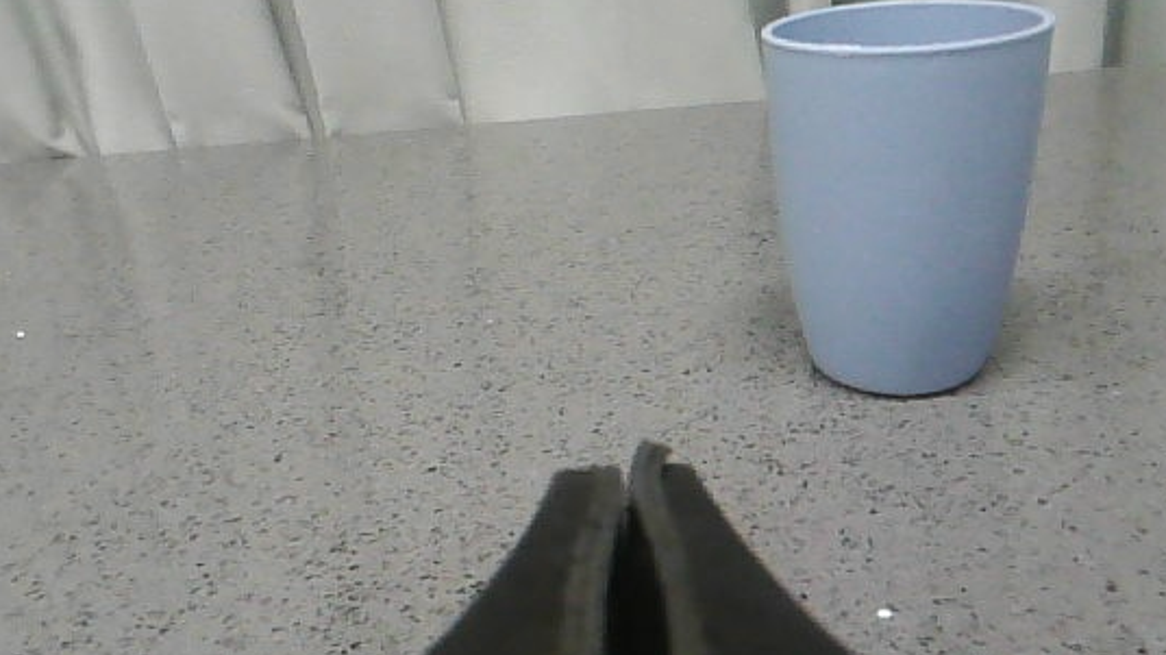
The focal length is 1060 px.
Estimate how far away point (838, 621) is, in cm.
23.5
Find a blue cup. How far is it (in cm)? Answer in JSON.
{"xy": [908, 192], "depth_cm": 28.2}
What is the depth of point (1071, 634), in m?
0.221
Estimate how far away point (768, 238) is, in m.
0.451
